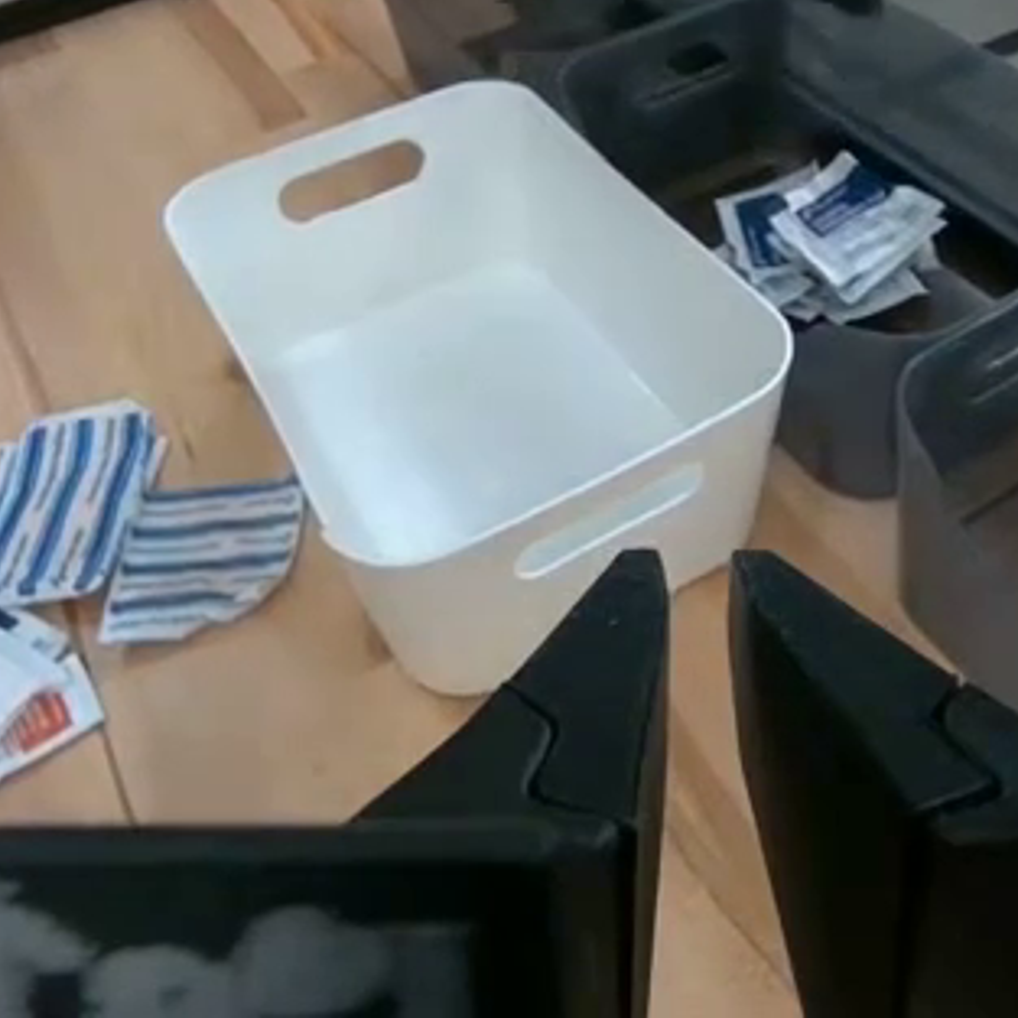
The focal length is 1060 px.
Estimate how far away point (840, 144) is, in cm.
46.7
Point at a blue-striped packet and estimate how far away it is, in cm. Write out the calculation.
Position in the image: (209, 557)
Opposite edges: (118, 570), (293, 554)
Size in pixels = sqrt((293 - 118)^2 + (570 - 554)^2) = 176 px
Physical size: about 5.8 cm
Distance from the camera = focal length * physical size / size in pixels = 1060 * 5.8 / 176 = 34.9 cm
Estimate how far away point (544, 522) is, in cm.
25.8
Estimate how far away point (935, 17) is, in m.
2.36
